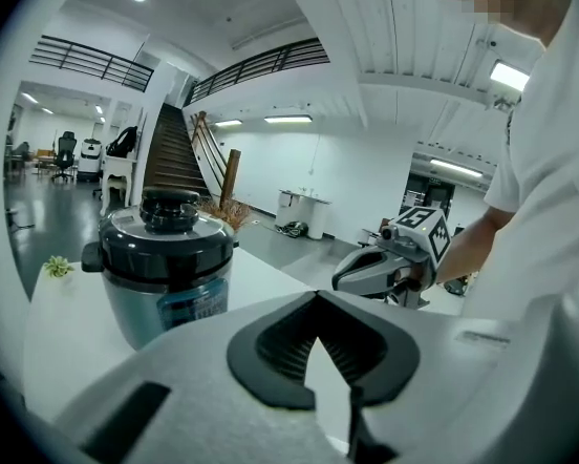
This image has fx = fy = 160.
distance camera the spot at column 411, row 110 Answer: 165.4 centimeters or so.
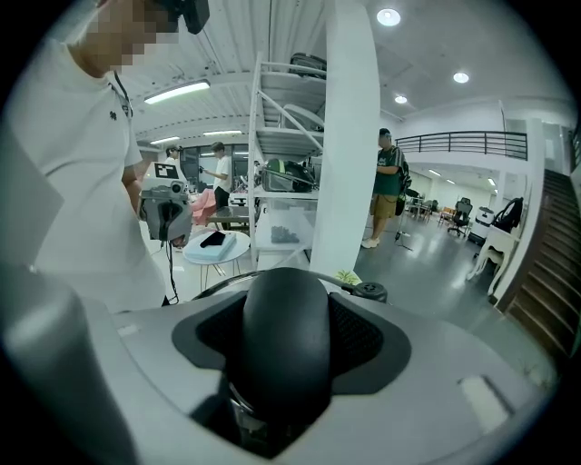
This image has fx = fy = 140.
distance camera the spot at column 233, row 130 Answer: 369.3 centimeters or so.
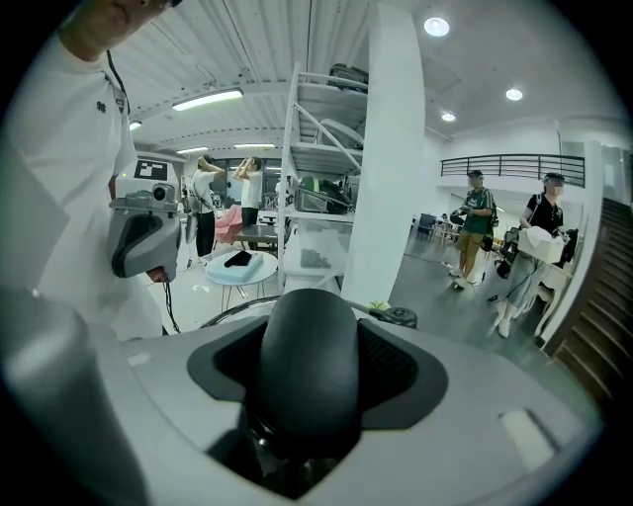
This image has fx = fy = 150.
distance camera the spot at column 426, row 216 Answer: 456.2 centimeters or so.
